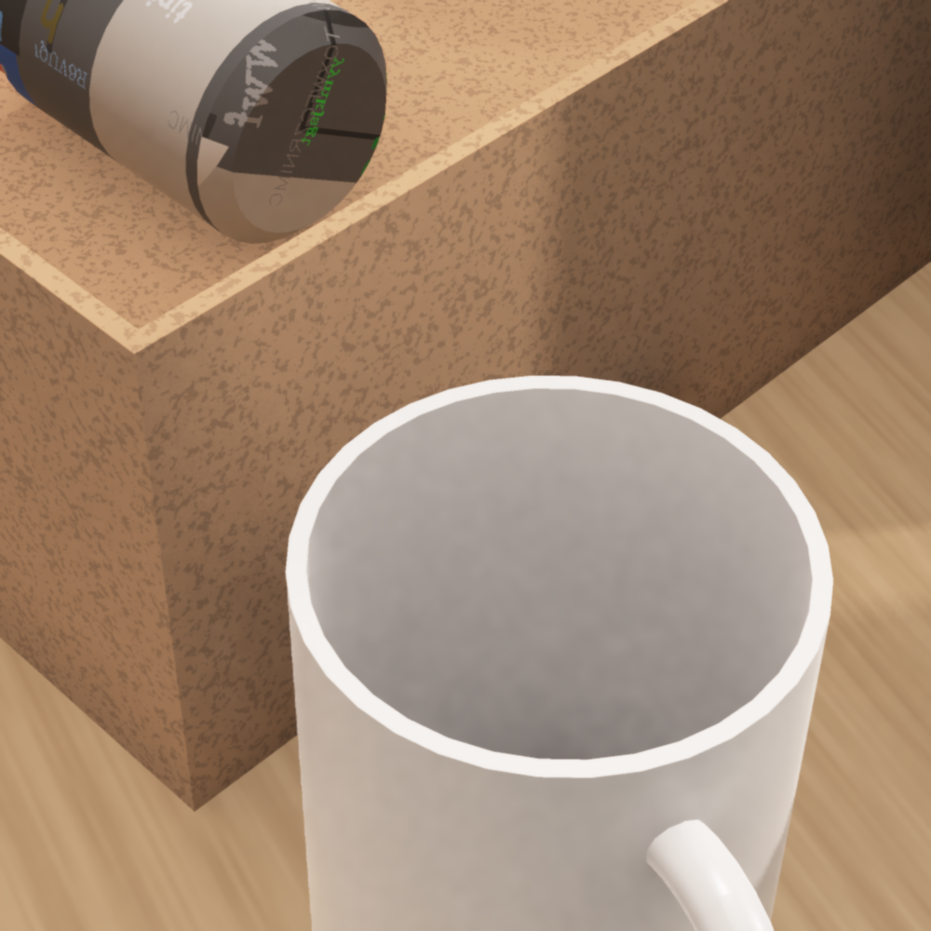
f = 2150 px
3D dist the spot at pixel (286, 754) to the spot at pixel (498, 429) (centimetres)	10.7
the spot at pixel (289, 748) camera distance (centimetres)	43.3
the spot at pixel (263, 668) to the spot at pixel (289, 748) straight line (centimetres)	2.7
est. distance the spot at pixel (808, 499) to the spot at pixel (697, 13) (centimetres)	12.5
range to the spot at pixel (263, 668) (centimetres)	41.3
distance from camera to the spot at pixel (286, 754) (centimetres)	43.2
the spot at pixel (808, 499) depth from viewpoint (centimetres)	48.5
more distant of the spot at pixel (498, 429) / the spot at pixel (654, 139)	spot at pixel (654, 139)
